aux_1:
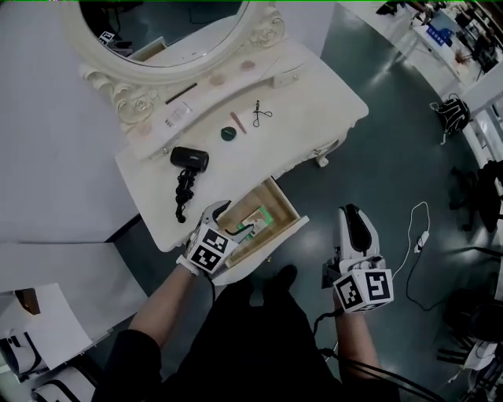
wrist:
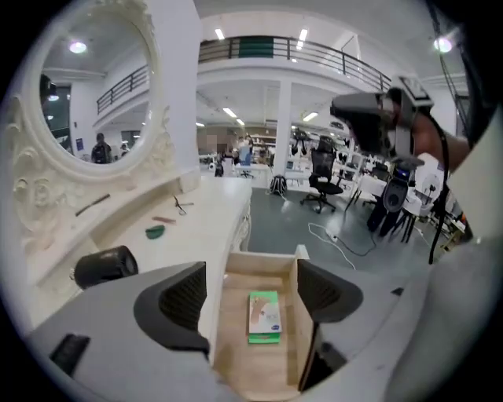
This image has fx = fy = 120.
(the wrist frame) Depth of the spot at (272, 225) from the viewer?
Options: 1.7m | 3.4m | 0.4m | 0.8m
1.7m
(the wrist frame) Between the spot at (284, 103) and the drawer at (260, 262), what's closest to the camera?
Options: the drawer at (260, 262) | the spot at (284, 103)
the drawer at (260, 262)
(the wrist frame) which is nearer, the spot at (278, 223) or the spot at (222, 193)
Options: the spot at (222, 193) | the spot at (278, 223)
the spot at (222, 193)
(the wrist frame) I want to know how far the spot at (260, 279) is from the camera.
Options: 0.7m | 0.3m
0.3m
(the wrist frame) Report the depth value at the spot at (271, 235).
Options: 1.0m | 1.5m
1.5m
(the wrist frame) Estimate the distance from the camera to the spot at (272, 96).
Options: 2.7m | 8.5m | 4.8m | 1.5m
2.7m
